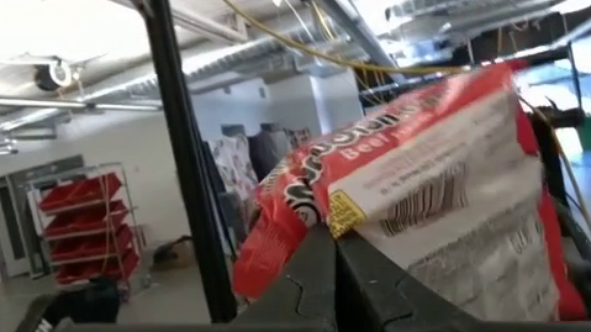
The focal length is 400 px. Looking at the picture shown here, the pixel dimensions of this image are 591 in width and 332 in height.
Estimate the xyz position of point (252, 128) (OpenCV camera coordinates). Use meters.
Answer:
(-0.576, -0.494, 5.380)

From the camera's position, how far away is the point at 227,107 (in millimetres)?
5383

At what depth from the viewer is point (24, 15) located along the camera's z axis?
3886 mm

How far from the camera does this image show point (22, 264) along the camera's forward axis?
5173 millimetres

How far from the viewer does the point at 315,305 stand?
0.06m

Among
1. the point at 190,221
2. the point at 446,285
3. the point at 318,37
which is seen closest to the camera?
the point at 446,285

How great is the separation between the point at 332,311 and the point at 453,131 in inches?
3.27

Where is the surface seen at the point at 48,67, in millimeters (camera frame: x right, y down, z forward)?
(-2915, -1166, 4716)

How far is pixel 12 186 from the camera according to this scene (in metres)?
5.24

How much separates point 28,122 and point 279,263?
6.33 meters

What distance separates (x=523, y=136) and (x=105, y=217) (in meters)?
5.19

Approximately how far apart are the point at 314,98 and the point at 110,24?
257.1 cm

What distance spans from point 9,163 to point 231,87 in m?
3.12

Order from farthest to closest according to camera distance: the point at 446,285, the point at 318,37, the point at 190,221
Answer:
the point at 318,37
the point at 190,221
the point at 446,285

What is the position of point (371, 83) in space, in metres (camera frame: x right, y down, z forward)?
(1.024, -1.104, 5.360)

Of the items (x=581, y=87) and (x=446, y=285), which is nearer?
(x=446, y=285)

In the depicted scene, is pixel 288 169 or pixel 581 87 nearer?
pixel 288 169

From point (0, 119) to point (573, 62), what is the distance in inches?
292.76

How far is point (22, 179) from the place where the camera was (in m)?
5.26

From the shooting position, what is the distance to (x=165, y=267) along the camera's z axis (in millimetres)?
5261

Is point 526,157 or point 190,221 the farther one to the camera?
point 190,221

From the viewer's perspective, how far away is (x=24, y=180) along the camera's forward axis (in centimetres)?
526.0

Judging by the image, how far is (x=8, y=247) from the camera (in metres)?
5.18
